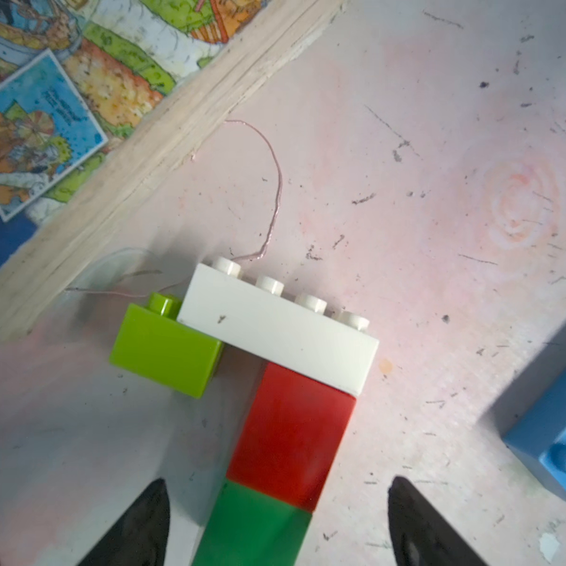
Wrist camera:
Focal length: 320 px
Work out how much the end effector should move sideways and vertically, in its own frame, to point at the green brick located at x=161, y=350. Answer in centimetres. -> Left: 3.8 cm and up: 2.8 cm.
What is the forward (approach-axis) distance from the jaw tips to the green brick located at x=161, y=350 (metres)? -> 0.024 m.
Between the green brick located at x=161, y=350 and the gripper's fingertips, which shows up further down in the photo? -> The gripper's fingertips.
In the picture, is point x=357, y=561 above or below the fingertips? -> Below.
